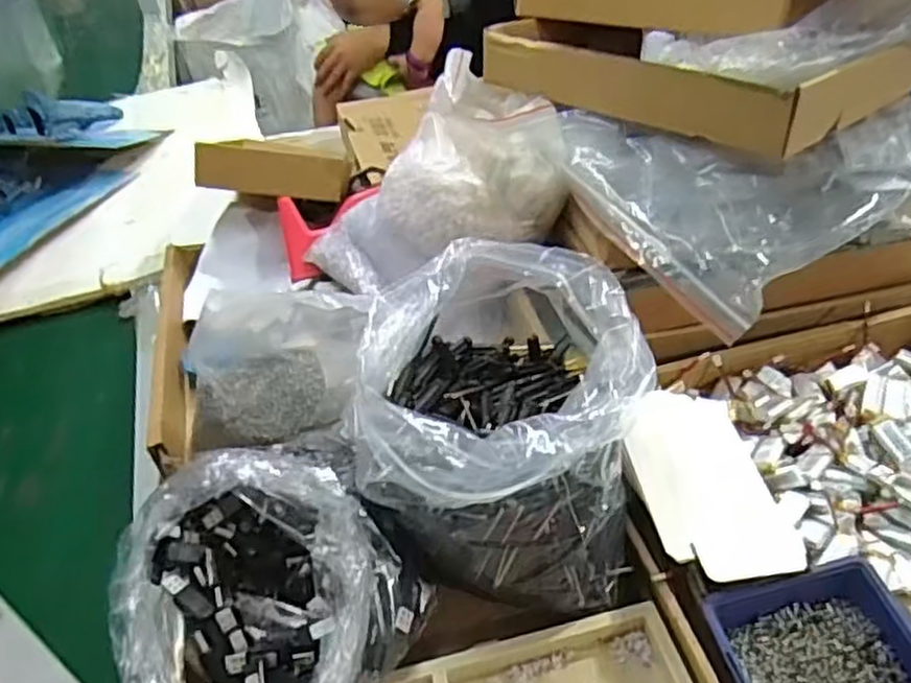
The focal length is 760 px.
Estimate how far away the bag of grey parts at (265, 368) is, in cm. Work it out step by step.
Edges: (183, 364), (357, 364)
Real span ≈ 15.5 cm
Span in the image = 357 - 183 = 174 px
Depth = focal length × real span / span in the image = 760 × 15.5 / 174 = 67.7 cm
